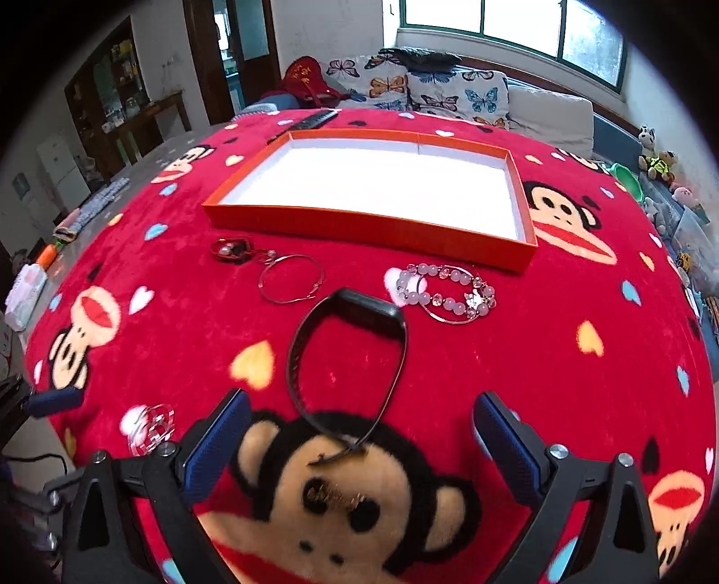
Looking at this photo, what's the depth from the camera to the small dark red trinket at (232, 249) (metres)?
I'd estimate 0.221 metres.
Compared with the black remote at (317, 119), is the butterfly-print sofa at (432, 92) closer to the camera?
no
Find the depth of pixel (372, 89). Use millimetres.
Roughly 1254 millimetres.
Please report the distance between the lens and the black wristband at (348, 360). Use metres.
Approximately 0.160 metres.
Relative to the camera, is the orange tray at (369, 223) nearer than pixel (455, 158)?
yes
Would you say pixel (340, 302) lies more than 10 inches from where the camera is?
no
